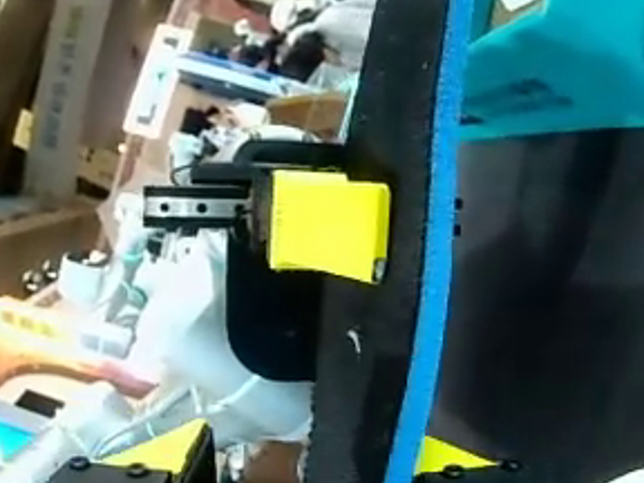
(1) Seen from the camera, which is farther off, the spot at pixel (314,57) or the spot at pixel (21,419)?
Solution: spot at pixel (314,57)
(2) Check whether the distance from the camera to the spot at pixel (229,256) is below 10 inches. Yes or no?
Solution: yes
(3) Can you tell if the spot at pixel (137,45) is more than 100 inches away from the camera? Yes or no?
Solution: yes
